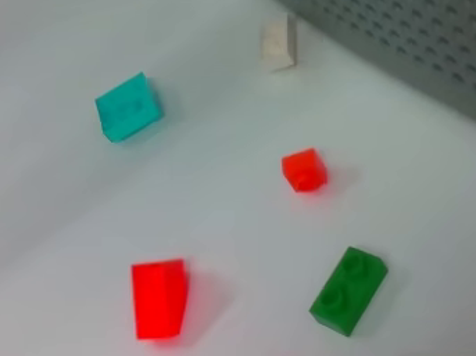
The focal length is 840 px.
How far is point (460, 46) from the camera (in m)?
0.308
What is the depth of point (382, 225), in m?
0.349
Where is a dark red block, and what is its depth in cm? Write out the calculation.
Location: (306, 173)
Endpoints: (298, 152), (311, 190)
Apparent size = sqrt((311 - 298)^2 + (190 - 152)^2) = 40 px
Actual size: about 1.8 cm
Depth = focal length * actual size / apparent size = 840 * 1.8 / 40 = 37.8 cm
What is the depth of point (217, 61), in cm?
46.3
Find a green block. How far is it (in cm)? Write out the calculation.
Location: (339, 308)
Endpoints: (327, 326), (370, 256)
Apparent size = sqrt((370 - 327)^2 + (326 - 256)^2) = 82 px
Actual size: about 3.2 cm
Depth = focal length * actual size / apparent size = 840 * 3.2 / 82 = 32.8 cm
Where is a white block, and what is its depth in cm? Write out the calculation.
Location: (281, 35)
Endpoints: (261, 42), (296, 42)
Apparent size = 296 - 261 = 35 px
Actual size: about 1.9 cm
Depth = focal length * actual size / apparent size = 840 * 1.9 / 35 = 45.6 cm
